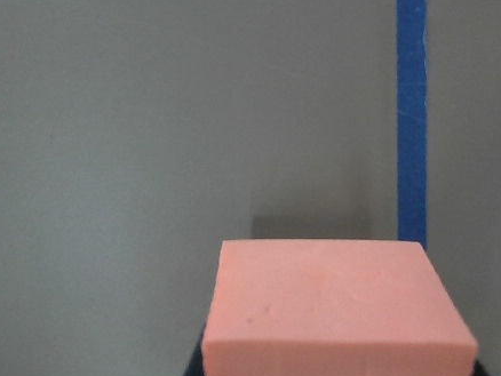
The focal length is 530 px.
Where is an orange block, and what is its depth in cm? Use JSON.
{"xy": [329, 333], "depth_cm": 12.6}
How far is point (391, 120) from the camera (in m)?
0.180
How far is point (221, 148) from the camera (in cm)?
18.6
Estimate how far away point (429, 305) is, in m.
0.138
